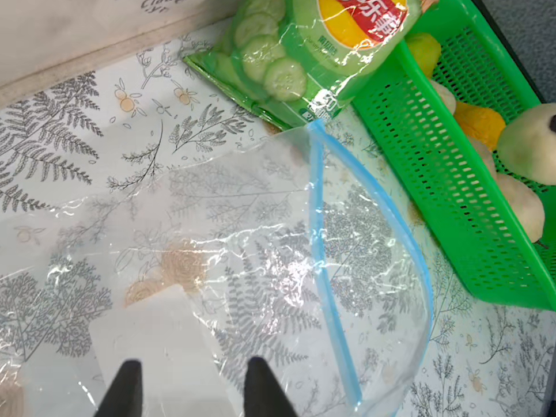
1. Camera distance of the point at (469, 14) (inches)?
22.8 in.
2. Quick one: the point at (265, 290) or the point at (442, 281), which is farther out from the camera?
The point at (442, 281).
3. What distance is the point at (256, 44) from the camera at (inches)?
12.7 in.
4. What's the 3D distance the point at (442, 281) to the point at (265, 290) (inches)?
10.3 in.
5. Any idea how far the point at (147, 300) is from the point at (459, 216) (inches)?
14.3 in.
6. Check which of the point at (301, 196) and the point at (459, 216) is farther from the camera.
The point at (459, 216).
7. In three-dimensional space, how far apart are the point at (301, 196) and the point at (469, 14) (inches)?
15.0 in.
